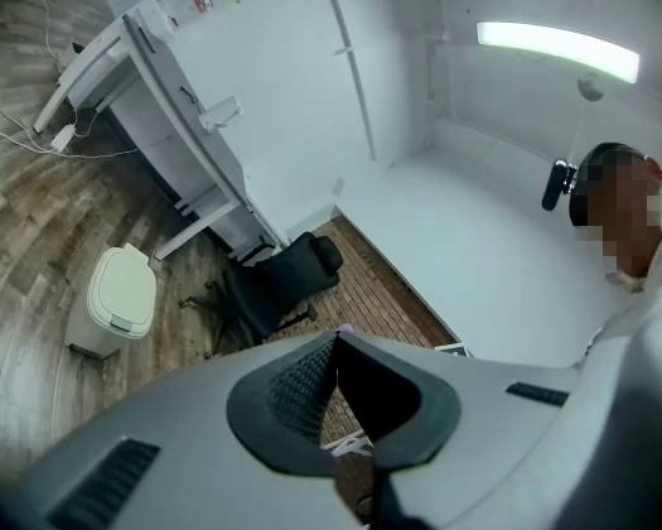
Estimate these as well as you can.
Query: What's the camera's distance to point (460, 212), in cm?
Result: 153.5 centimetres, roughly.
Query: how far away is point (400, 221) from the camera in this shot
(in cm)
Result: Somewhere near 172.4 centimetres.
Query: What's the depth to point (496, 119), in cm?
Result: About 122.7 centimetres from the camera.
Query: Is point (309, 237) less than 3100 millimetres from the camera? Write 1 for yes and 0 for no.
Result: 1
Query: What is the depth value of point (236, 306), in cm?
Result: It's about 107.2 centimetres away.
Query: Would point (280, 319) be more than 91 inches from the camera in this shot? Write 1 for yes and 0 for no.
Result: 0
